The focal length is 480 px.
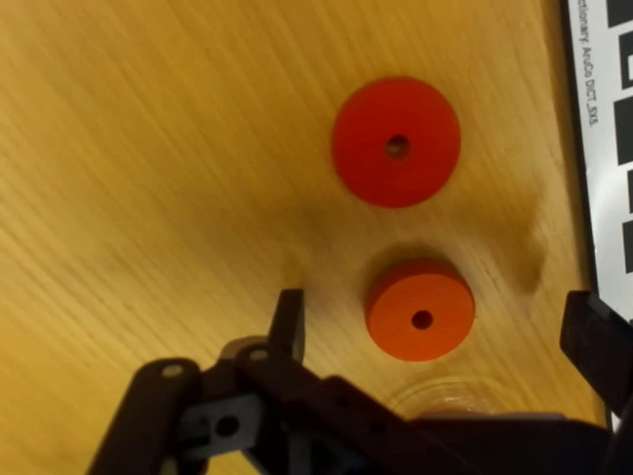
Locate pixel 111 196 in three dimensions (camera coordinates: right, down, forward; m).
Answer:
(-0.061, -0.012, 0.147)

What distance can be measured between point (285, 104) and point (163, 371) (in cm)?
7.7

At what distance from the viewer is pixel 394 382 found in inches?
7.16

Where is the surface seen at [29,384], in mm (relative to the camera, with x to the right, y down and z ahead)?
(-100, 51, 175)

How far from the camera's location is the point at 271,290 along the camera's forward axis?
0.534ft

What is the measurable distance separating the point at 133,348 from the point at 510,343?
0.135 metres

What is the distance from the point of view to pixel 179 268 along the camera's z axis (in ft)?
0.519

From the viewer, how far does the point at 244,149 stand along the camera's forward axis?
14.2 centimetres

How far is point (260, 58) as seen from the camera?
0.434 feet

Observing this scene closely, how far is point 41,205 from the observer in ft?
0.485

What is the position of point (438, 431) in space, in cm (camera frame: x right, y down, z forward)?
(2.3, 3.6, 8.9)

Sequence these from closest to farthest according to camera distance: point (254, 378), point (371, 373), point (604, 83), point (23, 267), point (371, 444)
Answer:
1. point (371, 444)
2. point (254, 378)
3. point (604, 83)
4. point (23, 267)
5. point (371, 373)

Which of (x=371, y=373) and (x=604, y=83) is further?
(x=371, y=373)

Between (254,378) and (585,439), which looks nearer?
(585,439)

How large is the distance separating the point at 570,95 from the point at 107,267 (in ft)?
0.493

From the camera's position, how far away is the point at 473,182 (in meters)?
0.149

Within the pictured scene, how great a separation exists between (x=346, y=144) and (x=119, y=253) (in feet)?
0.260

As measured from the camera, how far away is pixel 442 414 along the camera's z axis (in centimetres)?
18.8

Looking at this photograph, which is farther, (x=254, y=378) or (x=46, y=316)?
(x=46, y=316)

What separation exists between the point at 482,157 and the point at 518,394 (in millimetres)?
100

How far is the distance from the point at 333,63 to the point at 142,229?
0.076 m

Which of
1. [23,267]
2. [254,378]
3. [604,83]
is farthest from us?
[23,267]

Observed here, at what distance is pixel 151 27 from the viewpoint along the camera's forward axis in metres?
0.129
